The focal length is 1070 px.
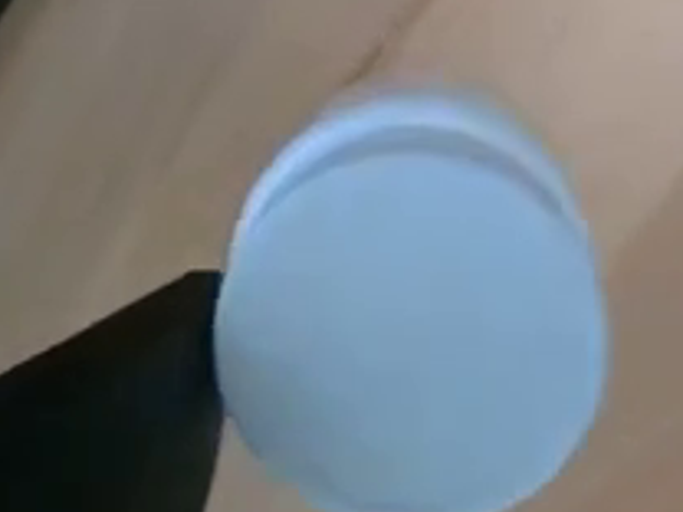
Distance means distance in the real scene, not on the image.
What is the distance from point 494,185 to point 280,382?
0.083ft

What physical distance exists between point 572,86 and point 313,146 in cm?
7.2

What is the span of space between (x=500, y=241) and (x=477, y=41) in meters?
0.073

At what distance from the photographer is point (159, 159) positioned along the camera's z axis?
6.52 inches

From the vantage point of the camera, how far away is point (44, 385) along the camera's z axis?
0.081m

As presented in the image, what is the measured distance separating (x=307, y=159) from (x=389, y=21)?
67 millimetres

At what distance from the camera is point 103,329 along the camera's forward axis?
92 mm

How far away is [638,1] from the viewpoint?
0.502 ft

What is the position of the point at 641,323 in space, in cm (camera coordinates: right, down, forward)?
(4.7, 1.0, 16.5)

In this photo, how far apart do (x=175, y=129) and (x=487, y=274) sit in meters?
0.085

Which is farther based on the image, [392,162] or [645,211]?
[645,211]

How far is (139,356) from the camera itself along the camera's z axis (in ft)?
0.288

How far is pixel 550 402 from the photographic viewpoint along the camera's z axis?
0.310ft

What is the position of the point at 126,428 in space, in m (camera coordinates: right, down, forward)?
(-0.014, 0.012, 0.076)

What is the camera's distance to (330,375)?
0.094 meters

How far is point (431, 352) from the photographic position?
93mm

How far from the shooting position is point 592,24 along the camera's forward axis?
15.4 centimetres

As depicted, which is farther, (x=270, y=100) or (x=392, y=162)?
(x=270, y=100)

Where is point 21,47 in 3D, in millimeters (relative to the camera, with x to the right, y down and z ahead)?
(-48, -32, 163)

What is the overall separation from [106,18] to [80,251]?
0.120 ft
